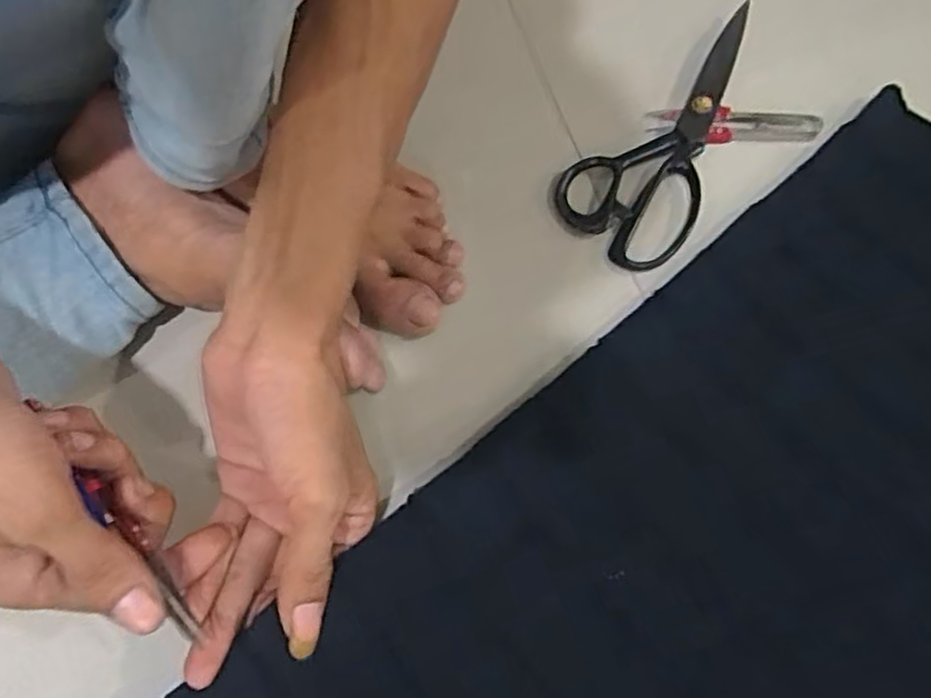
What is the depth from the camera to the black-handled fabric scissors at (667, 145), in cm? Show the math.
Edges: (551, 205), (747, 21)
Real span across the line of sight ≈ 17.0 cm
Apparent span = √((747 - 551)² + (205 - 21)²) = 269 px
Focal length ≈ 700 px
Depth = focal length · real span / apparent span = 700 · 17.0 / 269 = 44.2 cm
